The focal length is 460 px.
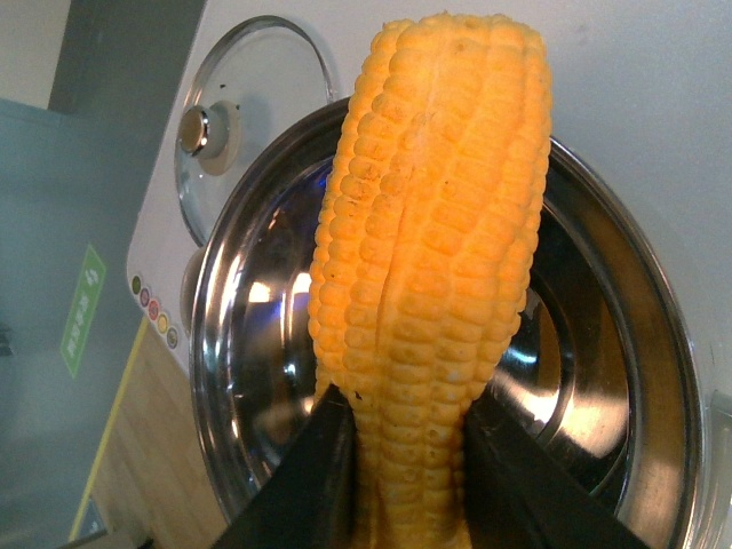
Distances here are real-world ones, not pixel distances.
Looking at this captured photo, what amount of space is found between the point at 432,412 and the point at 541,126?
57mm

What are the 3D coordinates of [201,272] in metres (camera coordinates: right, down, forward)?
(-0.096, -0.004, 0.266)

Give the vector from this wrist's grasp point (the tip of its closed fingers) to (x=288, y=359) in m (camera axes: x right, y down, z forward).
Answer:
(-0.057, 0.028, 0.189)

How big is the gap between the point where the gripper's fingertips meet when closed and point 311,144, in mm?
152

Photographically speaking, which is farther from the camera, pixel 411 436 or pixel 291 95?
pixel 291 95

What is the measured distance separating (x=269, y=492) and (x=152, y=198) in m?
0.588

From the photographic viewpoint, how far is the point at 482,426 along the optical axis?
7.8 cm

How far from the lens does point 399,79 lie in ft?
0.277

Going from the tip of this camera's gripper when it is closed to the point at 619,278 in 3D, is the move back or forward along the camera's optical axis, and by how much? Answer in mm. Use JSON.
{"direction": "forward", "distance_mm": 35}

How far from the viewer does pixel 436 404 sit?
0.082m

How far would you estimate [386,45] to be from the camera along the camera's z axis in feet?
0.293

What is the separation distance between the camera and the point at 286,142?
8.78 inches

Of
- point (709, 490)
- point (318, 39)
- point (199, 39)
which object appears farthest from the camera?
point (199, 39)

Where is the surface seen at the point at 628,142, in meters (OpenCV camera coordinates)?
(0.145, -0.076, 0.250)

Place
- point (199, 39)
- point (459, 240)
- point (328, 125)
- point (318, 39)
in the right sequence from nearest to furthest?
1. point (459, 240)
2. point (328, 125)
3. point (318, 39)
4. point (199, 39)

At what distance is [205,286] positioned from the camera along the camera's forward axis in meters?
0.265

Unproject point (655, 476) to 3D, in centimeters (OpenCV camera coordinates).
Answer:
(8.3, 5.6, 12.9)

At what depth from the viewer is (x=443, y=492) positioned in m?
0.083

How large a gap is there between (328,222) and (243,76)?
42.2cm

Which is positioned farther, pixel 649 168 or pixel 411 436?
pixel 649 168

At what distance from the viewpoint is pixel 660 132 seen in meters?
0.241

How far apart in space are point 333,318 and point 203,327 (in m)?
0.201

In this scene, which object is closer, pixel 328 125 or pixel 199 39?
pixel 328 125

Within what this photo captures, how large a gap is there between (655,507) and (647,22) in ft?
0.807

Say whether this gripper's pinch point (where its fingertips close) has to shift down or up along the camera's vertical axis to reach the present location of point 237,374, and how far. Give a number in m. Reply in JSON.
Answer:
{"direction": "down", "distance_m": 0.034}

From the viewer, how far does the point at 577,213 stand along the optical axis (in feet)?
0.470
